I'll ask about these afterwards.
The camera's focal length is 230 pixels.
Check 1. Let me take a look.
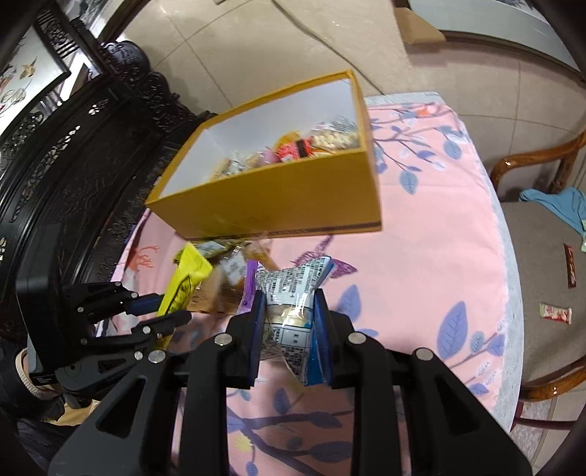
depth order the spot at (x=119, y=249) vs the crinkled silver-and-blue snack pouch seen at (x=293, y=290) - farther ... The spot at (x=119, y=249).
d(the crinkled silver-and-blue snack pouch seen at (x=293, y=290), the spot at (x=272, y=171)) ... 116mm.
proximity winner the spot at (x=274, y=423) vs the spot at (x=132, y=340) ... The spot at (x=132, y=340).
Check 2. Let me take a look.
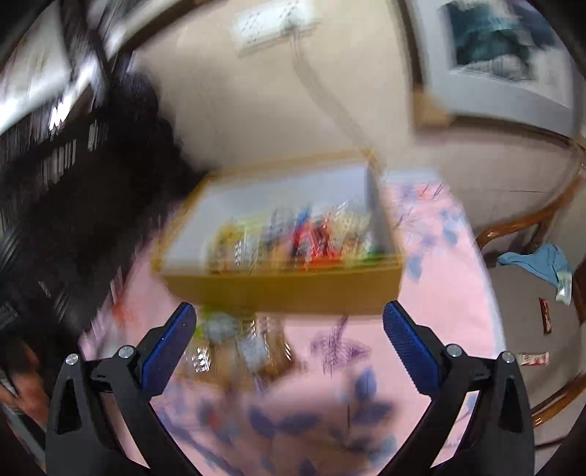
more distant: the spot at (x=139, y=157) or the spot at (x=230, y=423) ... The spot at (x=139, y=157).
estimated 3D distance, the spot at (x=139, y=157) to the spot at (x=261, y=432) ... 663mm.
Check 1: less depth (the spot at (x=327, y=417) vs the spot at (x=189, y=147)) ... The spot at (x=327, y=417).
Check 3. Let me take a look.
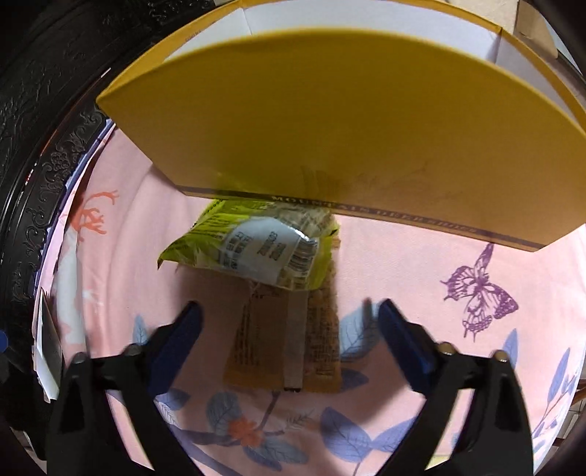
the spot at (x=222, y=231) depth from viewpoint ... 104mm.
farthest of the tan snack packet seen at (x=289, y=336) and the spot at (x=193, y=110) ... The tan snack packet seen at (x=289, y=336).
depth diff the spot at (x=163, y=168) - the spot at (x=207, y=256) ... 46mm.
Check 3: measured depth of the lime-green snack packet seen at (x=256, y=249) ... 97mm.
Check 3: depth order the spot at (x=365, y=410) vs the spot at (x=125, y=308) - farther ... The spot at (x=125, y=308).
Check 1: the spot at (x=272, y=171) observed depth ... 197mm.
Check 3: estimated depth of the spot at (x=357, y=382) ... 112mm.
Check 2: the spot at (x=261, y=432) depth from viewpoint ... 193mm.
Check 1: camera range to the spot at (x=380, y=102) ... 405mm.
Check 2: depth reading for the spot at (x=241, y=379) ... 236mm.
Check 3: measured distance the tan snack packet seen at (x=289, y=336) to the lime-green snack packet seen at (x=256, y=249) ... 48mm.
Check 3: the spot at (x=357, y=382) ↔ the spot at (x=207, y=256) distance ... 112mm.
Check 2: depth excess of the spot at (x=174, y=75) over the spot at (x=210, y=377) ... 161mm.
